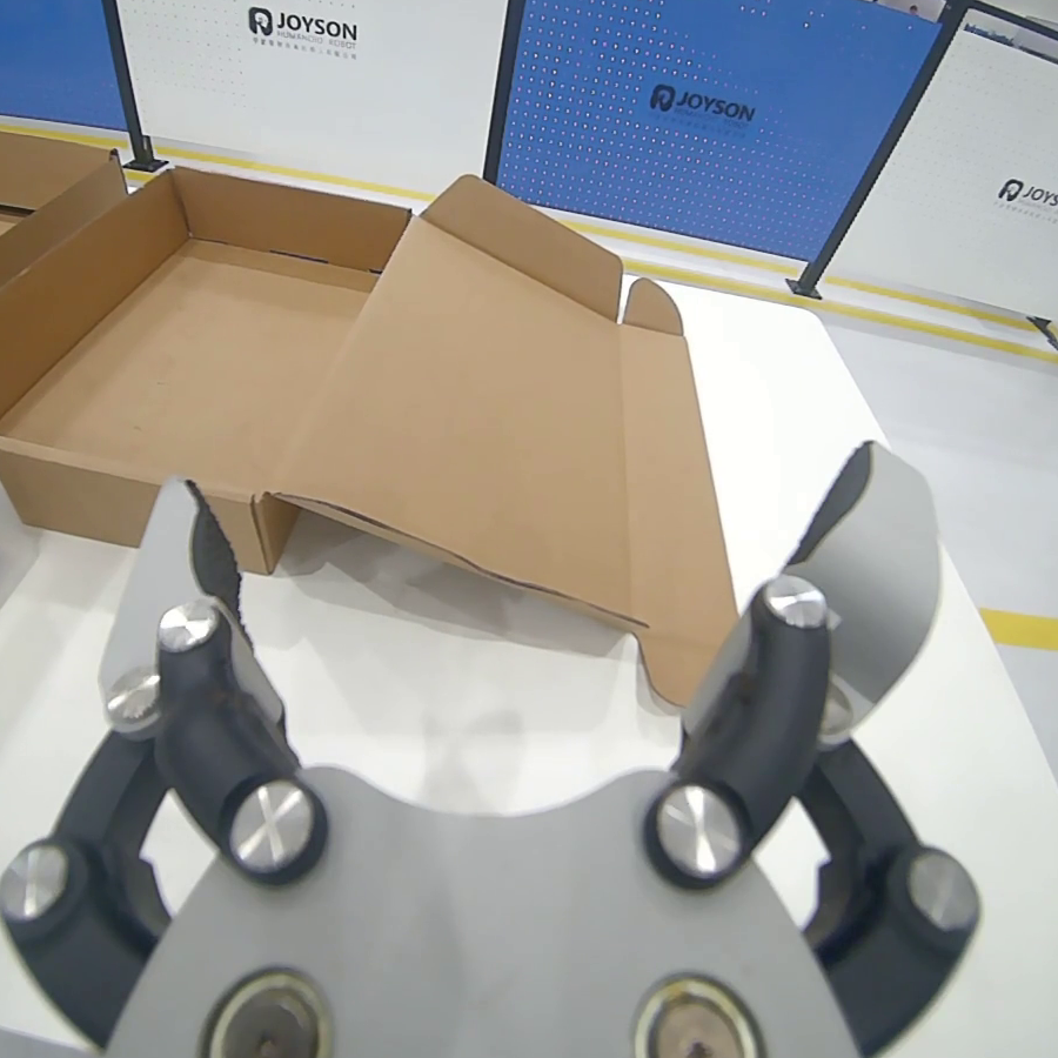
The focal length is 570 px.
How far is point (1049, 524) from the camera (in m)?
1.678
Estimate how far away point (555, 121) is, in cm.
218.8
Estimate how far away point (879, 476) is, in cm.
8.9
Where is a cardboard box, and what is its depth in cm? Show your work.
Location: (467, 407)
Edge pixels: (9, 283), (710, 478)
Span in the image = √((710 − 9)² + (478 − 283)²) = 728 px
True span ≈ 48.2 cm
Depth = focal length × true span ÷ span in the image = 570 × 48.2 ÷ 728 = 37.7 cm
